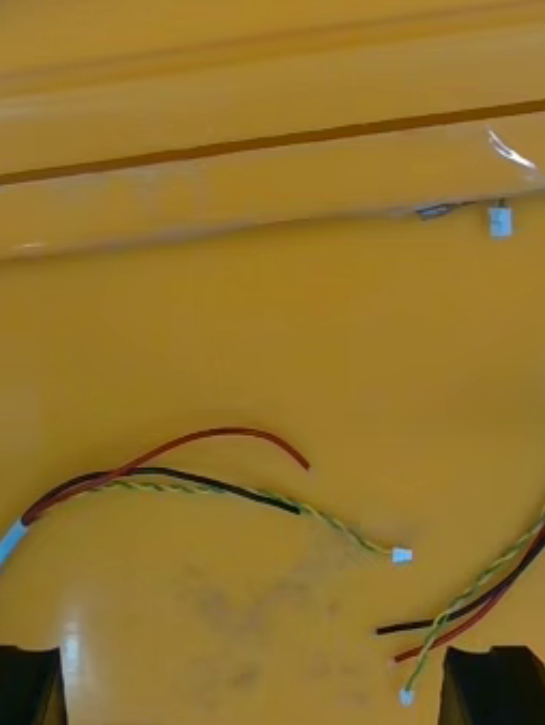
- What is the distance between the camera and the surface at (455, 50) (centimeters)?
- 15.7 cm.
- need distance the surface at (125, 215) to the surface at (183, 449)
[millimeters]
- 105 mm.
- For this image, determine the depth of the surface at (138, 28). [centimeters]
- 21.4 cm.
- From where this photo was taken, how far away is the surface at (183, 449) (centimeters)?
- 25.7 cm.
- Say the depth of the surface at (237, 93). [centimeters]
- 16.0 cm.
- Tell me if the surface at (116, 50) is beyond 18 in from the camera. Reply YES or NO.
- NO.
